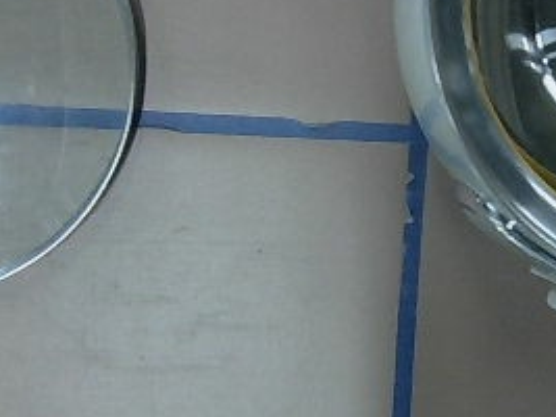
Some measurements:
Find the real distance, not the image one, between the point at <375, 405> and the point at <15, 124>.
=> 23.4 cm.
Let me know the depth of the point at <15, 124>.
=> 51.0 cm.
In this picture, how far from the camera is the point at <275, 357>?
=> 51.8 cm.
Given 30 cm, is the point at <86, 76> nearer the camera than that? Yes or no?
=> No.
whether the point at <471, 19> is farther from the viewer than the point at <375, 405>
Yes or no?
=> No.
